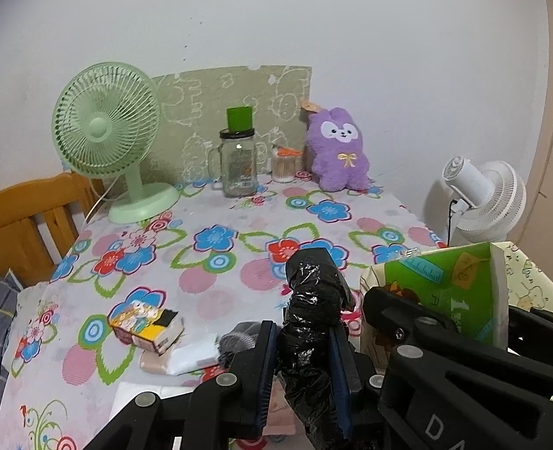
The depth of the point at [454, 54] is 578 millimeters.
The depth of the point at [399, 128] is 697 millimeters.
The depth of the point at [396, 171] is 765 millimeters.
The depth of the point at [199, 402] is 61 millimeters.
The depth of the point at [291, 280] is 119 millimeters.
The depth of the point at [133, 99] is 367 millimeters.
